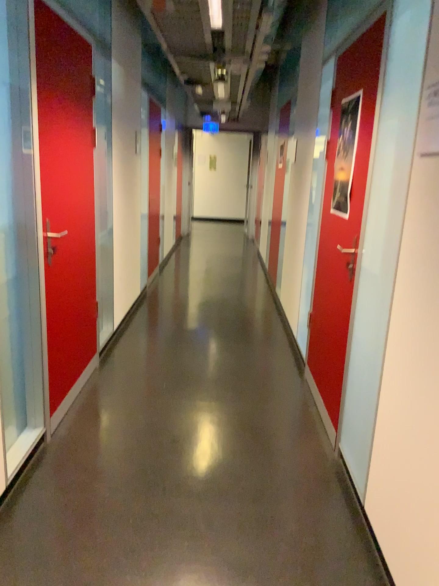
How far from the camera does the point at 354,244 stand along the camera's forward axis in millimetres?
2541

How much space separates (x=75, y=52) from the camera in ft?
8.62

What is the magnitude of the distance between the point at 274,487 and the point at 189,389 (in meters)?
1.11

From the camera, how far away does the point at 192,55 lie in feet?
13.0

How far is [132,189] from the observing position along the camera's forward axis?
4.27 m

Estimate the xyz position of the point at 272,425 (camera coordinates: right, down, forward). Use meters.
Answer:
(0.31, 0.81, 2.82)

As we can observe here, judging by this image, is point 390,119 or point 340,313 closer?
point 390,119

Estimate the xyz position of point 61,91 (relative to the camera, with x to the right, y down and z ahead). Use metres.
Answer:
(-0.78, -0.97, 2.42)

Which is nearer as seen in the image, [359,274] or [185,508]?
[185,508]

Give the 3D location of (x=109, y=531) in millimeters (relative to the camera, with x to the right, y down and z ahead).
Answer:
(-435, 976, 1945)

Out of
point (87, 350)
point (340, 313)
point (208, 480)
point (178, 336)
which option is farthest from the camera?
point (178, 336)

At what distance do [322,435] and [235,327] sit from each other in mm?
1905

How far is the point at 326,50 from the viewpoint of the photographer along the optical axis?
3.27 meters

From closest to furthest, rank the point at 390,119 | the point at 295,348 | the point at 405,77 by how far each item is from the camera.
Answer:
the point at 405,77 → the point at 390,119 → the point at 295,348

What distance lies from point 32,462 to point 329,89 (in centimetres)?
273

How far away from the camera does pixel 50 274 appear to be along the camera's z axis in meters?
2.38

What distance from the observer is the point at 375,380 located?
193cm

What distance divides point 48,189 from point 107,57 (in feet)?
5.36

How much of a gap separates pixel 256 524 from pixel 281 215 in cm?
327

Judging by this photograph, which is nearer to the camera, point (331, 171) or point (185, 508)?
point (185, 508)

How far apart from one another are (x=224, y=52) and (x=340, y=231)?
1659mm

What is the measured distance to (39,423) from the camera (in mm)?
2416

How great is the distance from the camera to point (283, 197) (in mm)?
4754
